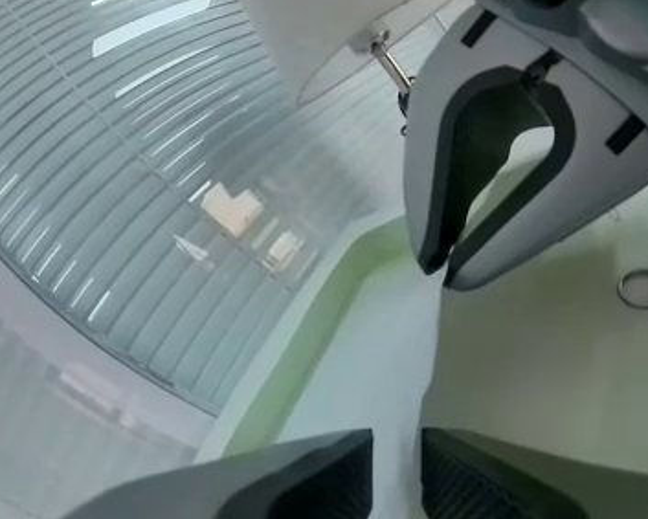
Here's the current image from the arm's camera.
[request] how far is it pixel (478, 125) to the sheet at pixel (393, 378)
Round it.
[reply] 14 cm
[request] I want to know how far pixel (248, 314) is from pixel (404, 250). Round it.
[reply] 16 cm
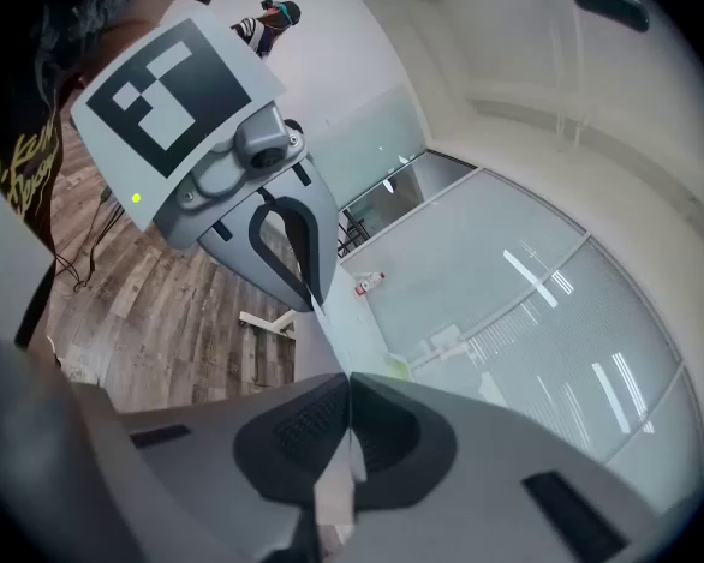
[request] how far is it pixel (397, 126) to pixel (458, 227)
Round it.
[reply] 136 cm
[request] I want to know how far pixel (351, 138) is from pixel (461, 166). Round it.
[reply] 112 cm
